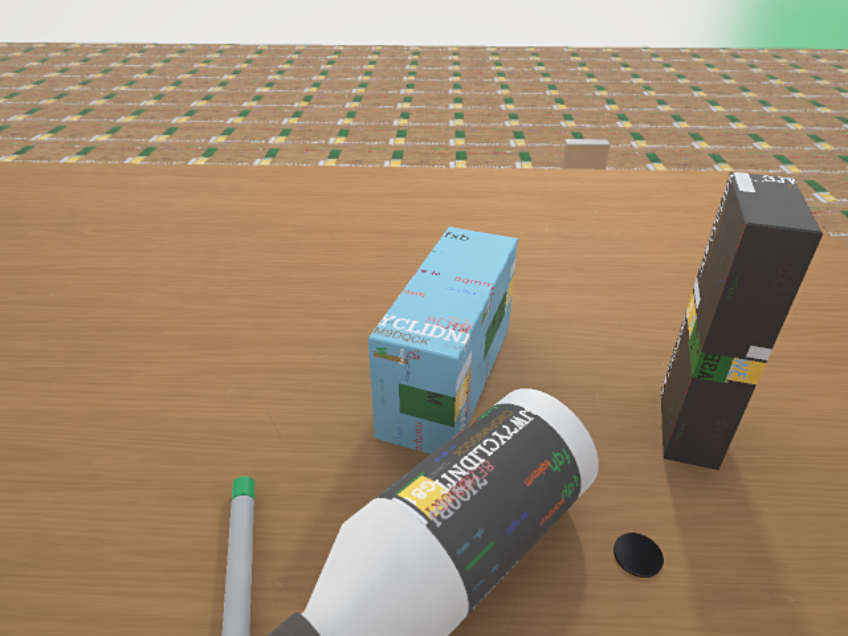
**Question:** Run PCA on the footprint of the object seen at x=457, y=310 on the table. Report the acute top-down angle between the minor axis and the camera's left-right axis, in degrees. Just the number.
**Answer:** 20

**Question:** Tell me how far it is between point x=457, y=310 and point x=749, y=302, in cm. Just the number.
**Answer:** 13.7

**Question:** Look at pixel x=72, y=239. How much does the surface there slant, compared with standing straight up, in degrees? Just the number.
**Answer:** 90

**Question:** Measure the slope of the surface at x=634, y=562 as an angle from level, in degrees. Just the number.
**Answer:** 1

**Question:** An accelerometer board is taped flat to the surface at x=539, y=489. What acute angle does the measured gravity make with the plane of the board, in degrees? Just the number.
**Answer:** 39

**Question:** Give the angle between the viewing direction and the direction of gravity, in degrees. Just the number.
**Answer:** 54

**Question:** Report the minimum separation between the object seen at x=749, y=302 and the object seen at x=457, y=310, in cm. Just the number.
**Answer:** 10.5

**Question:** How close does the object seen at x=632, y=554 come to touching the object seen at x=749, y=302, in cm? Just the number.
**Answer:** 5.5

